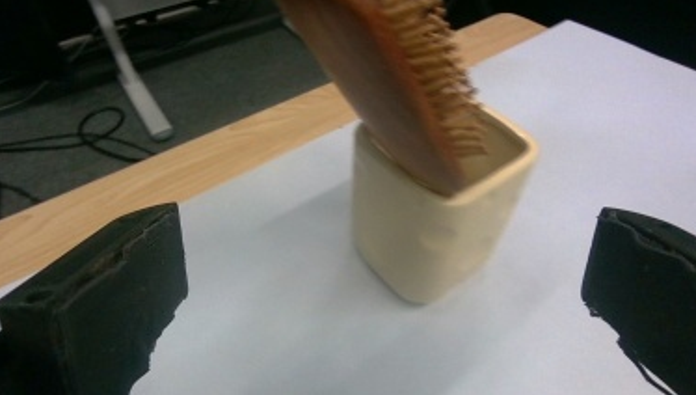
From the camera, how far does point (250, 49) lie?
1.717m

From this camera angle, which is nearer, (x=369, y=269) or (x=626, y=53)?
(x=369, y=269)

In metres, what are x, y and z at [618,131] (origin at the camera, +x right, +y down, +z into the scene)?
(0.274, -0.067, 0.408)

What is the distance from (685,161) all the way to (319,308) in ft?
1.213

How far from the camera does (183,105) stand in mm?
1469

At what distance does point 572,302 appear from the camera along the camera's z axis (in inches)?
11.07

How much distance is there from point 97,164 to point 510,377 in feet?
4.556

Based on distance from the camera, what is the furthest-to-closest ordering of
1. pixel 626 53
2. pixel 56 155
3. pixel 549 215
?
1. pixel 56 155
2. pixel 626 53
3. pixel 549 215

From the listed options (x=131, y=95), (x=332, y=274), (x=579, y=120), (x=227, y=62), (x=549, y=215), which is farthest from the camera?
(x=227, y=62)

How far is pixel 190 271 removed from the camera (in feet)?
0.971

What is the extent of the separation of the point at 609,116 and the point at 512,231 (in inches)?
8.21

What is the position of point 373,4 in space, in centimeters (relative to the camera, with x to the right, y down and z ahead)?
(0.7, -5.7, 12.0)

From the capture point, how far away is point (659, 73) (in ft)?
1.569

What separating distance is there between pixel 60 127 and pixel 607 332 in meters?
1.667

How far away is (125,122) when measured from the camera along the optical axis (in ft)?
4.649

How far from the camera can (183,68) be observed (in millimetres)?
1630

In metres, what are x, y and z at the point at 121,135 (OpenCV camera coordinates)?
(-0.771, -0.212, 1.370)

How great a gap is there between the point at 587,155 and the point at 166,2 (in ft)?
5.048

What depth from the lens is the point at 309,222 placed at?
32.7 centimetres

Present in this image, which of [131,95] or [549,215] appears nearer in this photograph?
[549,215]

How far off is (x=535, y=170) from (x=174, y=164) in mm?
345

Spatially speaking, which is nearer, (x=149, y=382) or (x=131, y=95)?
(x=149, y=382)

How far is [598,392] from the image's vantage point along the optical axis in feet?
0.792
